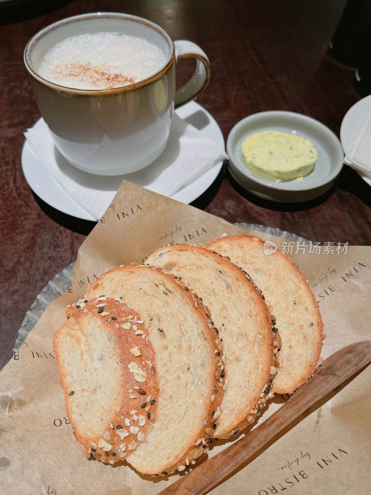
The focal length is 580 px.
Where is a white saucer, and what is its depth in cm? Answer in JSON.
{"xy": [77, 211], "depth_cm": 39.3}
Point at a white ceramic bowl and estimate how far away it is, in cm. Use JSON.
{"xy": [290, 125], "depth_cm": 47.9}
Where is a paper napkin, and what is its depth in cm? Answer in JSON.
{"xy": [153, 177], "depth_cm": 42.0}
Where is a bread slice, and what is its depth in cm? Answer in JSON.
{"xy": [174, 365], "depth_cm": 32.2}
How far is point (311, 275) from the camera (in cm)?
38.1
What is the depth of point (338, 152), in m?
0.447
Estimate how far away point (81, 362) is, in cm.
32.7
